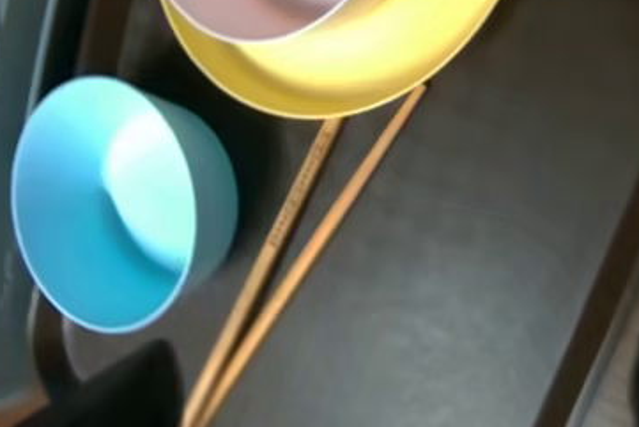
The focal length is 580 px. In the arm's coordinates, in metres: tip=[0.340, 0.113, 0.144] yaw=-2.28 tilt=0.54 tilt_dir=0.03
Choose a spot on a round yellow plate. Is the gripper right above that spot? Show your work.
Round yellow plate: at (326, 73)
Where the gripper would land: (536, 248)
Gap right in the picture ≈ -0.094 m
Gap up in the picture ≈ 0.076 m
Picture right, in the arm's axes = (cos(yaw), sin(yaw)) = (cos(-2.28), sin(-2.28)) = (-0.651, -0.759)
Picture up, in the arm's axes = (-sin(yaw), cos(yaw)) = (0.759, -0.651)
Move = gap right * picture right + gap up * picture up = -0.094 * (-0.651, -0.759) + 0.076 * (0.759, -0.651) = (0.119, 0.022) m
New position = tip + move = (0.340, 0.113) + (0.119, 0.022) = (0.459, 0.135) m
Length of the move = sqrt(0.119^2 + 0.022^2) = 0.121 m
Lined up (within 0.02 m)? 0.121 >= 0.02, so no
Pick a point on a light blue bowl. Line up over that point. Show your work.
Light blue bowl: at (123, 179)
Where the gripper would land: (536, 248)
Gap right in the picture ≈ -0.224 m
Gap up in the picture ≈ 0.025 m
Picture right, in the arm's axes = (cos(yaw), sin(yaw)) = (cos(-2.28), sin(-2.28)) = (-0.651, -0.759)
Picture up, in the arm's axes = (-sin(yaw), cos(yaw)) = (0.759, -0.651)
Move = gap right * picture right + gap up * picture up = -0.224 * (-0.651, -0.759) + 0.025 * (0.759, -0.651) = (0.165, 0.154) m
New position = tip + move = (0.340, 0.113) + (0.165, 0.154) = (0.505, 0.267) m
Length of the move = sqrt(0.165^2 + 0.154^2) = 0.226 m
Lined up already (within 0.02 m)? 0.226 >= 0.02, so no
